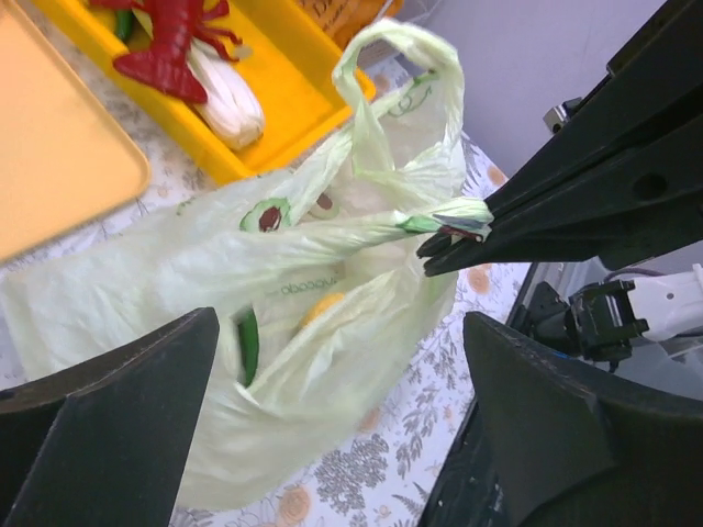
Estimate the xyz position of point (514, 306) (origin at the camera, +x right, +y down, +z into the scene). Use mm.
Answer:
(240, 55, 601)

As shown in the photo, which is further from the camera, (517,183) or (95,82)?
(95,82)

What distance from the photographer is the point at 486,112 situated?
71.3 centimetres

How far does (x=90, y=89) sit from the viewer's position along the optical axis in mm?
419

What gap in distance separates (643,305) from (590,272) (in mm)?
278

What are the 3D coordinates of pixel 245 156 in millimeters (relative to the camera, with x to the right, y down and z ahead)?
(-107, -122, 474)

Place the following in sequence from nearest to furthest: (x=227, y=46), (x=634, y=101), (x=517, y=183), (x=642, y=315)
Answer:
1. (x=634, y=101)
2. (x=517, y=183)
3. (x=642, y=315)
4. (x=227, y=46)

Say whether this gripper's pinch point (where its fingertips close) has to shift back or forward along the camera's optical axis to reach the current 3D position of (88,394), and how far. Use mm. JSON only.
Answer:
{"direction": "back", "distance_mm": 72}

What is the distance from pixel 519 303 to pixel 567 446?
56.4 centimetres

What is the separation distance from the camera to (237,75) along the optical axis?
0.430m

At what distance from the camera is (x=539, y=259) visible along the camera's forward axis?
7.61 inches

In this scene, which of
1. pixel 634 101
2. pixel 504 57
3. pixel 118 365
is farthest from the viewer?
pixel 504 57

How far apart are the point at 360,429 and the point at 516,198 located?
0.325 m

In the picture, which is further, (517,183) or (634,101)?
(517,183)

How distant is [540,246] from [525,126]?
0.597m

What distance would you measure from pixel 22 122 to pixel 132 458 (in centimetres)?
40.3

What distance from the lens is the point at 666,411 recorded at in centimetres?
6.4

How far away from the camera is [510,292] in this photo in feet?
1.995

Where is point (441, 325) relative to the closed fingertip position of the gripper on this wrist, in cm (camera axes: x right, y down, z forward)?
(12.0, 5.2, 37.3)

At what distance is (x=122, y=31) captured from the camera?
1.406 ft

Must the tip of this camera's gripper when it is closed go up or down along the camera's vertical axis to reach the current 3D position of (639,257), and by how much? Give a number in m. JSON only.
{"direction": "up", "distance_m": 0.022}

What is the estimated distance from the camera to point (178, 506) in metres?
0.324

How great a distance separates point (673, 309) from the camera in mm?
438

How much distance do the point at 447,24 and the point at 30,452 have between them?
2.447 ft

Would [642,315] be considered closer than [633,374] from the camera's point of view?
Yes

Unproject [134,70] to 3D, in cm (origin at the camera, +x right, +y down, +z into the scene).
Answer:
(-17.6, -16.7, 36.1)

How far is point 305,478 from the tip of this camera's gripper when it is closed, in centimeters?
28.4
